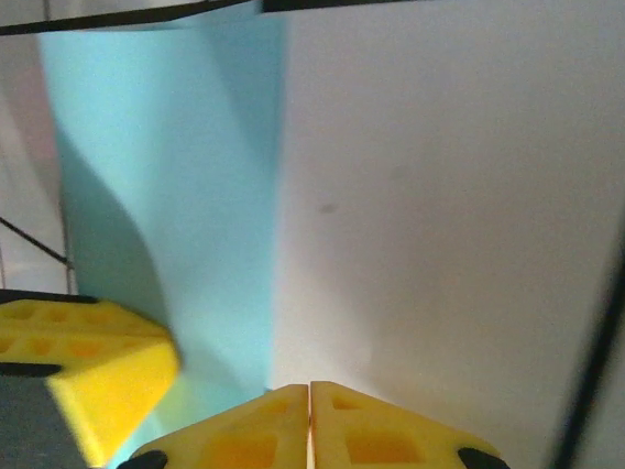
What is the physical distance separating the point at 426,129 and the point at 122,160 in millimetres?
112

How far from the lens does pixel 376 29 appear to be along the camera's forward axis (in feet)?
0.276

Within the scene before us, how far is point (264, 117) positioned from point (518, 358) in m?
0.075

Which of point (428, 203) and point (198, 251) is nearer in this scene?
point (428, 203)

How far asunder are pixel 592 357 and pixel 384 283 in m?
0.038

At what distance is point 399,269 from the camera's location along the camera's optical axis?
9.0 centimetres

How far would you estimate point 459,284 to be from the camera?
8.2 cm

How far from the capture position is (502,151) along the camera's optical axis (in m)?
0.074

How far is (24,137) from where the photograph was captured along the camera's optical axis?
0.669ft

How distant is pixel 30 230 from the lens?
0.222 metres

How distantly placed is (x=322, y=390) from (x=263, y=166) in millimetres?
55

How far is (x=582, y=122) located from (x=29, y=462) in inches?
6.14

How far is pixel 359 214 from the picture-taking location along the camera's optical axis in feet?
0.307

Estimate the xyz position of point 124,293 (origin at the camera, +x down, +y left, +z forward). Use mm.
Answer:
(23, 73, 166)

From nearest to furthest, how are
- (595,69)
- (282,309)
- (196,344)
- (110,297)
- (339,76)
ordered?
(595,69), (339,76), (282,309), (196,344), (110,297)

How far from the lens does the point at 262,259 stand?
115 mm

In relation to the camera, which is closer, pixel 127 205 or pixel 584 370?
pixel 584 370

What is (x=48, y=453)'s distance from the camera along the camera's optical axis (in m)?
0.120

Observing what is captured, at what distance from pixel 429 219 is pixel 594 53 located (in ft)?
0.117

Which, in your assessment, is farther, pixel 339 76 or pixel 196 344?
pixel 196 344

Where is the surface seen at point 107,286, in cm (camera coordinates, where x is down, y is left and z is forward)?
(2.2, 8.5, 17.5)

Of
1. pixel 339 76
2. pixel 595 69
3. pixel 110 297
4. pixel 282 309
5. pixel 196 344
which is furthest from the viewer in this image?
pixel 110 297

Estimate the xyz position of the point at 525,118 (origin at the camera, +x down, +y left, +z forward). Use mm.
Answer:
(-19, -34, 71)
